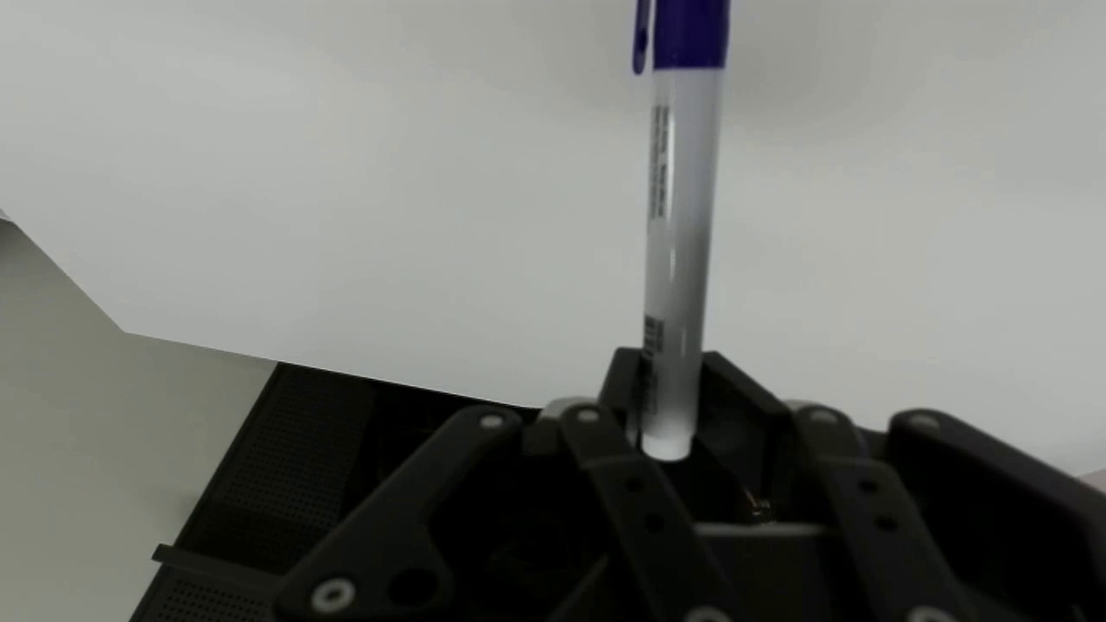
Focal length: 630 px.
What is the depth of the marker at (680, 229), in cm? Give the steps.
Physical span ≈ 1.4 cm
Edges: (647, 228), (710, 231)
Span in pixels = √((710 - 647)² + (231 - 228)²) = 63 px
Distance from the camera = focal length · physical span / span in pixels = 630 · 1.4 / 63 = 14.0 cm
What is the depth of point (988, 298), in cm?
38.8
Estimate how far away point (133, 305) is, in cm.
64.5
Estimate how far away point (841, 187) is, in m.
0.345
